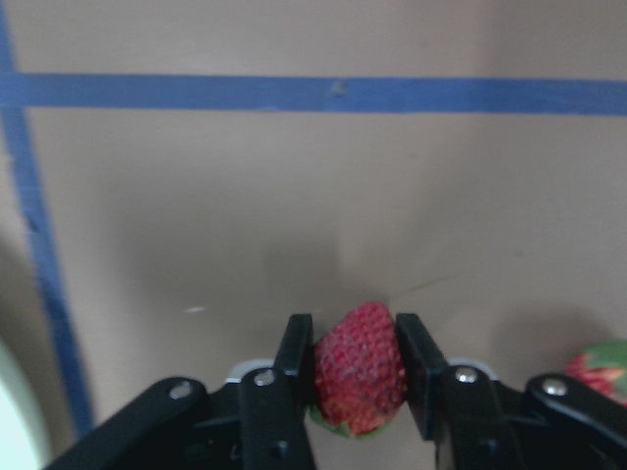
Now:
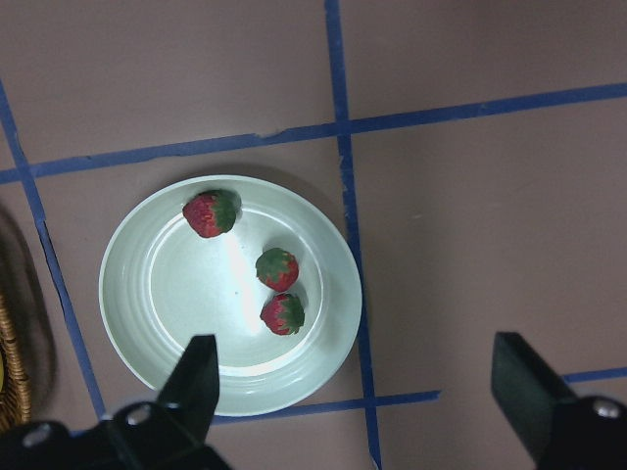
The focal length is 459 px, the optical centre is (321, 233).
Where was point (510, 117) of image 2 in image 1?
[406, 123]
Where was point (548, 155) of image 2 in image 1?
[486, 223]
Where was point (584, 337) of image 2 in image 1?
out of view
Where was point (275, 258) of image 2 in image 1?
out of view
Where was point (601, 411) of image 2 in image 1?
on the gripper
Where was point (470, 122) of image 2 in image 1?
[308, 120]
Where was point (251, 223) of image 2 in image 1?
out of view
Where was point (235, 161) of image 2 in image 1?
out of view
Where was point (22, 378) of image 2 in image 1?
out of view
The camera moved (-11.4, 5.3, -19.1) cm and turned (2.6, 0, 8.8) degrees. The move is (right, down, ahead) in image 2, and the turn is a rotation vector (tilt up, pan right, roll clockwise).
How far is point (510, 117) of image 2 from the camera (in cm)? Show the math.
Same point in image 1: (406, 123)
Lens distortion: small
With the camera's turn undone = (406, 123) rotated by (-2.6, 0, -8.8) degrees = (389, 133)
Shift in x = 389 - 510 = -121 px
Pixels from centre = 389 - 321 = 68 px
Depth = (focal length * move right - pixels from centre * move ahead) / shift = (459 * (-11.4) - 68 * (-19.1)) / (-121) = (-5232.6 - (-1298.8)) / (-121) = -3933.8 / (-121) = 32.5 cm
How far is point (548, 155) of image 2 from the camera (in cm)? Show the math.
Same point in image 1: (486, 223)
Lens distortion: small
With the camera's turn undone = (486, 223) rotated by (-2.6, 0, -8.8) degrees = (484, 219)
Shift in x = 484 - 548 = -64 px
Pixels from centre = 484 - 321 = 163 px
Depth = (focal length * move right - pixels from centre * move ahead) / shift = (459 * (-11.4) - 163 * (-19.1)) / (-64) = (-5232.6 - (-3113.3)) / (-64) = -2119.3 / (-64) = 33.1 cm
